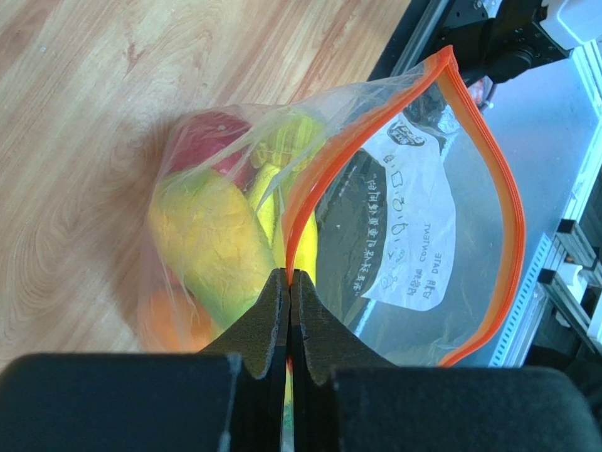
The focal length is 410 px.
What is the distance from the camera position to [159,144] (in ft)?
1.093

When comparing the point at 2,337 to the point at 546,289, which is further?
the point at 546,289

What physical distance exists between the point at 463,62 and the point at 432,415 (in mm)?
530

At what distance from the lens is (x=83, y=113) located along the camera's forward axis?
29.8cm

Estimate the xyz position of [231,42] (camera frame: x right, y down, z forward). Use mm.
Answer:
(-61, -162, 358)

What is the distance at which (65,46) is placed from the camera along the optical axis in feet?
0.936

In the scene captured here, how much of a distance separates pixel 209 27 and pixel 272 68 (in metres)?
0.068

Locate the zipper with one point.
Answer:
(444, 66)

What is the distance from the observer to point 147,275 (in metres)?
0.333

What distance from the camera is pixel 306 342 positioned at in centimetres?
8.3

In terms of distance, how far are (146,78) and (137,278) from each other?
163 mm

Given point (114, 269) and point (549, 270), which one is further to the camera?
point (549, 270)

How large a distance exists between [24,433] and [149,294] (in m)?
0.318

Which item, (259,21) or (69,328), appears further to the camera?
(259,21)

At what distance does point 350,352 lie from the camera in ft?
0.260

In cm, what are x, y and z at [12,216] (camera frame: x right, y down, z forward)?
(-20.3, -0.7, 28.0)

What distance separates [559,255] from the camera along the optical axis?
31.91 inches

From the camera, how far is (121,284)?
33.1 cm
